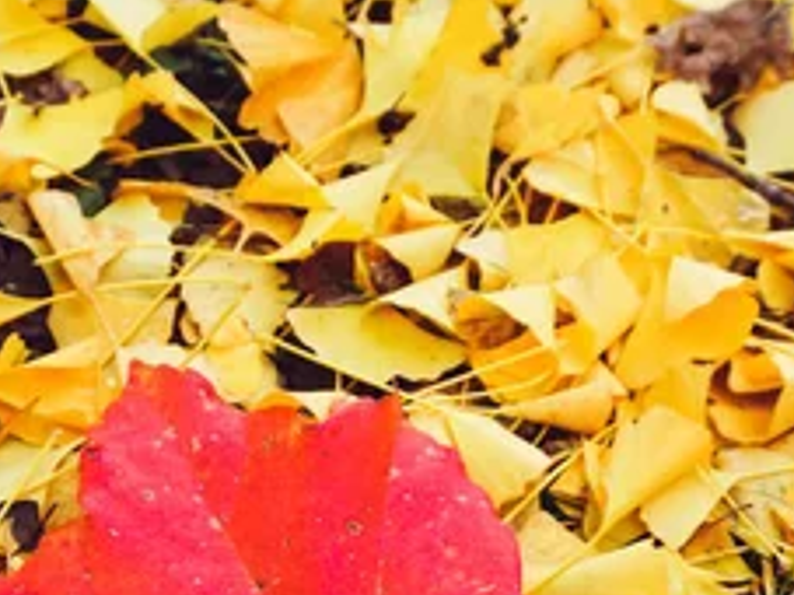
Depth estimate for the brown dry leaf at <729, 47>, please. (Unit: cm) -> I'd say 71.6 cm.
